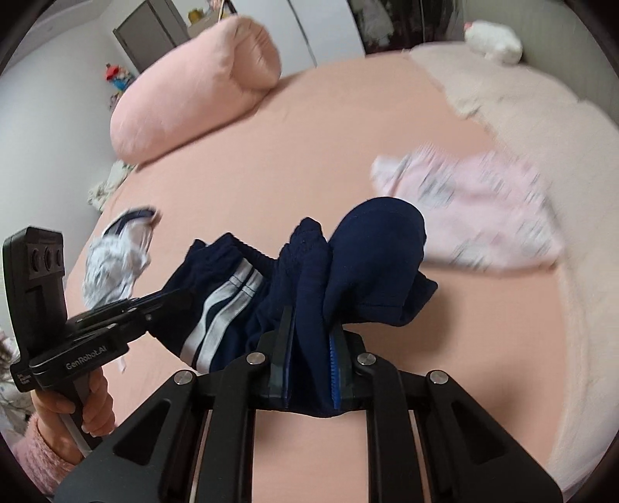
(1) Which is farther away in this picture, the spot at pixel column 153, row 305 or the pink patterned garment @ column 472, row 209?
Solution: the pink patterned garment @ column 472, row 209
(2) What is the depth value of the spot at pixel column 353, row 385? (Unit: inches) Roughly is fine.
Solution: approximately 3 inches
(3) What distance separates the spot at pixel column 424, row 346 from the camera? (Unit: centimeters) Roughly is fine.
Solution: approximately 21 centimeters
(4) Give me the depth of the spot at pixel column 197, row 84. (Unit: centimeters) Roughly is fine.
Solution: approximately 59 centimeters
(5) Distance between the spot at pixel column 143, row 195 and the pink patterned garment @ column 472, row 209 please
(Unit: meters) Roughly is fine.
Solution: approximately 1.01 meters
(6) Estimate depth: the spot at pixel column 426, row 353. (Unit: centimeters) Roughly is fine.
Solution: approximately 21 centimeters
